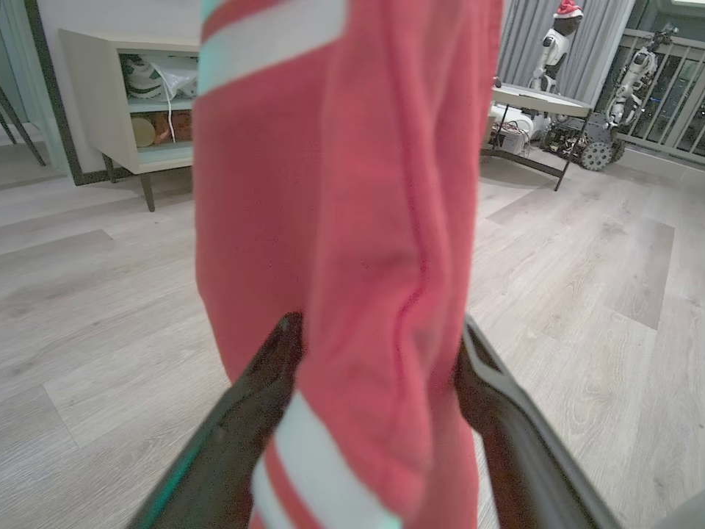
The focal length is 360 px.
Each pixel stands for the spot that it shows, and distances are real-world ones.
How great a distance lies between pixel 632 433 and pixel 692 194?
110.33 inches

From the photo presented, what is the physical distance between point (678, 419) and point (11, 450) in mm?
1311

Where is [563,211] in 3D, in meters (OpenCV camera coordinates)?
(1.107, -0.277, 1.877)

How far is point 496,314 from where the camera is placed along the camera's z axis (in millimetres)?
1048

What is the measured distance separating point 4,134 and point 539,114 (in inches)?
143.49

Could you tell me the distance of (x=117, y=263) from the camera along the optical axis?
1071mm

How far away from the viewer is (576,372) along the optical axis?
0.885m

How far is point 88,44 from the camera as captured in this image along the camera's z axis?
1.147 metres

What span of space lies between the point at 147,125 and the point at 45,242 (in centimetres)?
50.9

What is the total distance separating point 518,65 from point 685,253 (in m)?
2.213

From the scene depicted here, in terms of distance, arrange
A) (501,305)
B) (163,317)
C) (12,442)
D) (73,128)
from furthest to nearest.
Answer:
1. (73,128)
2. (501,305)
3. (163,317)
4. (12,442)

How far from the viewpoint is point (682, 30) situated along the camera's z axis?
2.854 metres

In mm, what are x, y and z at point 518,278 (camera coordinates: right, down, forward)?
(568, 51, 1238)

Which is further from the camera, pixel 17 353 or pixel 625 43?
pixel 625 43

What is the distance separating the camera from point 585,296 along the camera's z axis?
1.197 meters

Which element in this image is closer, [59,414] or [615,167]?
[59,414]

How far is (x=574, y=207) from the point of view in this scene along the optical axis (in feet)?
6.370

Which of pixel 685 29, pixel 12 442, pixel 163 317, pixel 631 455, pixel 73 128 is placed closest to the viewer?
pixel 12 442

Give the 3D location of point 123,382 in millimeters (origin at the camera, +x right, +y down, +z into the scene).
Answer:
(-444, 229, 734)

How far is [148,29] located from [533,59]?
291.7 cm

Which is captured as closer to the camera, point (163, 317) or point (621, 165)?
point (163, 317)

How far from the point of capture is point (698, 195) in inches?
100.96

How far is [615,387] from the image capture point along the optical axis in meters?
0.855
